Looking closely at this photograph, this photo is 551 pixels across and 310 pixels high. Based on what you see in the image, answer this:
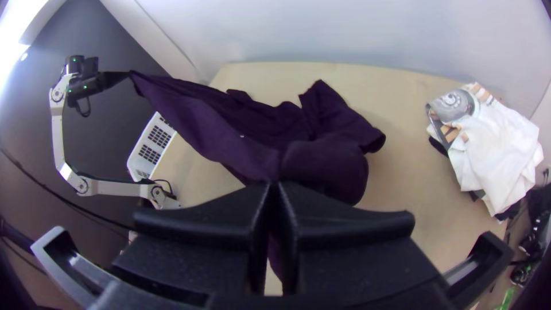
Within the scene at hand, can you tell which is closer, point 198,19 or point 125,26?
point 198,19

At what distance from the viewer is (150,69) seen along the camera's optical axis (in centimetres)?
143.8

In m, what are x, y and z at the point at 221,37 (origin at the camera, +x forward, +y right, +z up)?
(0.833, -0.256, 0.448)

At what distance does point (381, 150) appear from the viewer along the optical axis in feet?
1.33

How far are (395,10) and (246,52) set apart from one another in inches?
26.26

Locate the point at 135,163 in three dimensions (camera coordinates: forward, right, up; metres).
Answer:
(1.008, -0.893, -0.202)

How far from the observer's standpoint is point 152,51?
4.300 ft

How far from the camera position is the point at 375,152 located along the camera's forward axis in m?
0.41

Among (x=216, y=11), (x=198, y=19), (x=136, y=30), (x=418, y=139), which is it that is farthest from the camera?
(x=136, y=30)

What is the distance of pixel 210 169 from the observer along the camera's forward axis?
623 mm

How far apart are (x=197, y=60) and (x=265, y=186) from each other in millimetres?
1256

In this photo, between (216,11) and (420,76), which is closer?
(420,76)

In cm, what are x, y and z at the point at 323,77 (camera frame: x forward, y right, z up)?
(61.2, 15.4, 17.5)

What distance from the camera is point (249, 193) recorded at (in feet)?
0.24

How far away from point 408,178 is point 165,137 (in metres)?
1.32

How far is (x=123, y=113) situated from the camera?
1203 millimetres

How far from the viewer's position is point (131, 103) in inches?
49.83

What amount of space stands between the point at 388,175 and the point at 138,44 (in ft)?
6.27

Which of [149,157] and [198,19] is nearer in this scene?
[198,19]

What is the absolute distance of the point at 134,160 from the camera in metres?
1.01

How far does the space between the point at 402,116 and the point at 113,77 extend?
0.73 meters

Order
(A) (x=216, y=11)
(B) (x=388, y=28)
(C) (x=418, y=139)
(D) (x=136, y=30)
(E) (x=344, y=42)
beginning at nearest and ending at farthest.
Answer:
(C) (x=418, y=139), (B) (x=388, y=28), (E) (x=344, y=42), (A) (x=216, y=11), (D) (x=136, y=30)

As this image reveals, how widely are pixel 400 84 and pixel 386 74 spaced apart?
0.06 m
